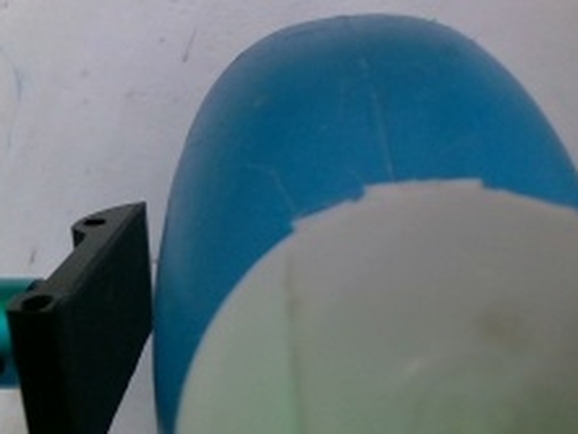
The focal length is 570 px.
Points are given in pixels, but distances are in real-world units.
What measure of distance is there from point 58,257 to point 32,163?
0.136 feet

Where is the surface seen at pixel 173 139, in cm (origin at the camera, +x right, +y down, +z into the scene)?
(-4.7, -3.1, 23.2)

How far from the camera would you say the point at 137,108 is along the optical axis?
23.5cm

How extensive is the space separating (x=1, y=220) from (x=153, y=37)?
3.88 inches

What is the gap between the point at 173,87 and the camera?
9.27 inches

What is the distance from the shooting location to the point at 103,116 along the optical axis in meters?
0.235

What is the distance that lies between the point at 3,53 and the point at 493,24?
20.5cm

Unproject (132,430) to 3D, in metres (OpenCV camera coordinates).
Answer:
(-0.061, 0.083, 0.217)

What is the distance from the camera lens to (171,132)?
0.233 metres

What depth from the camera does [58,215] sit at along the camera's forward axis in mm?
231

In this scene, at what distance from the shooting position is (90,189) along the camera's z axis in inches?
9.11

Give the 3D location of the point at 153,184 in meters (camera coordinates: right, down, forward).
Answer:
(-0.055, -0.013, 0.230)

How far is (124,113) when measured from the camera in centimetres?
23.5

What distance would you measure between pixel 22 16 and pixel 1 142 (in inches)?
2.20

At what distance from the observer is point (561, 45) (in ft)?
0.754

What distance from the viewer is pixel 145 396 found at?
0.219m

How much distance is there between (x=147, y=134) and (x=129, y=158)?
0.012 metres
